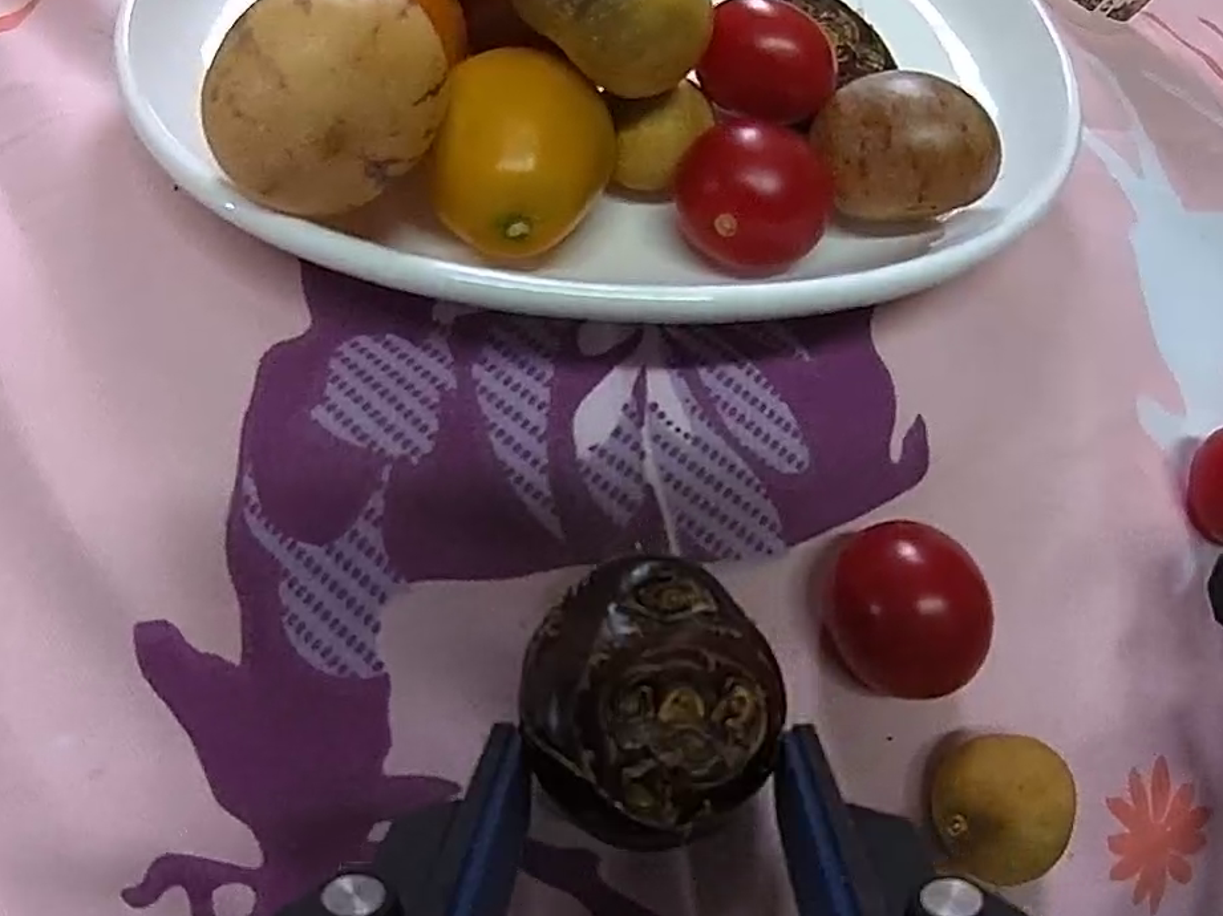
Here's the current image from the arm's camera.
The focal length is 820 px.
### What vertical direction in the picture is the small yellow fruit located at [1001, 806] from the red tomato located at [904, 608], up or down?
Down

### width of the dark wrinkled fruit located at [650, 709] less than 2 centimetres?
No

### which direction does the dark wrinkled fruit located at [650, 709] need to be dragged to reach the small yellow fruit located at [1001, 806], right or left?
Right

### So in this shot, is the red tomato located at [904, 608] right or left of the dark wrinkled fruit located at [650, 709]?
Right

